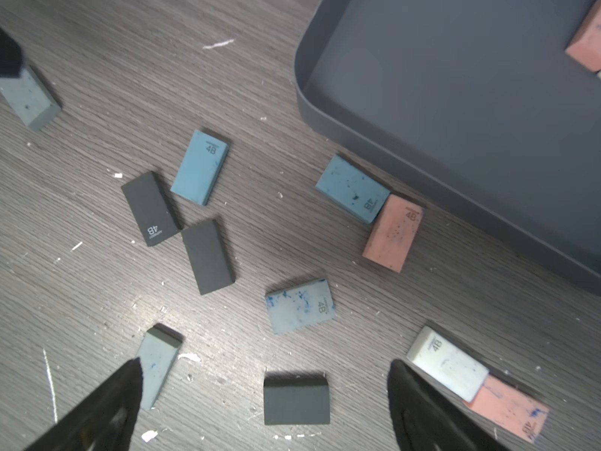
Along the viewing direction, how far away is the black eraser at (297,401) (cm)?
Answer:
16.9cm
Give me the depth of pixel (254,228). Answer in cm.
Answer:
18.0cm
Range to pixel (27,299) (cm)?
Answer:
16.7cm
